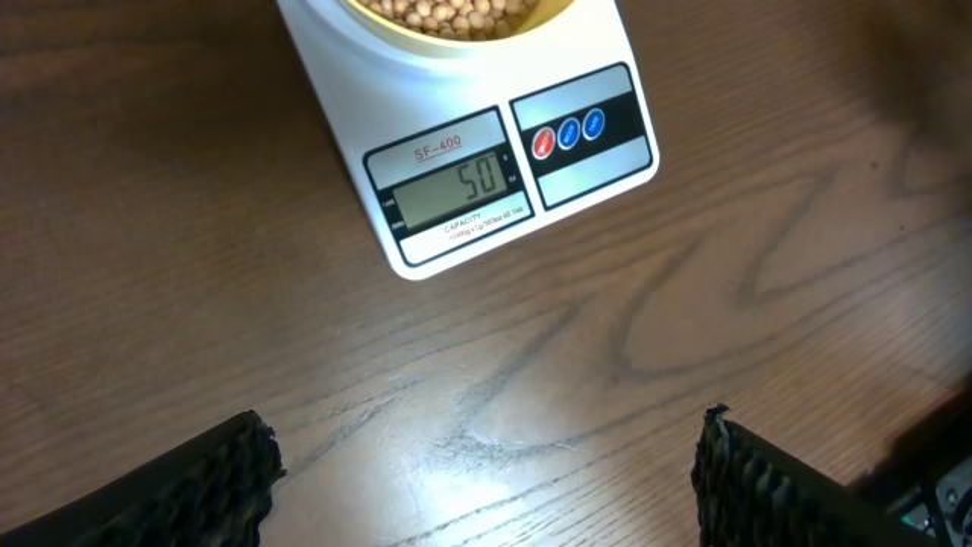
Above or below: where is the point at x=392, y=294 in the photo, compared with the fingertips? Above.
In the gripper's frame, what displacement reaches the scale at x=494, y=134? Right: 0.1 inches; up: 1.1 inches; forward: 6.5 inches.
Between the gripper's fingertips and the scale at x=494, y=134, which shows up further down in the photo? The gripper's fingertips.
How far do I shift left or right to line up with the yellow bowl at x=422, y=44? Left: 0.9 inches.
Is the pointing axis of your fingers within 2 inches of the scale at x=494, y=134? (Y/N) Y.
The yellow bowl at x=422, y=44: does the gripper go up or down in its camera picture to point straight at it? Up.
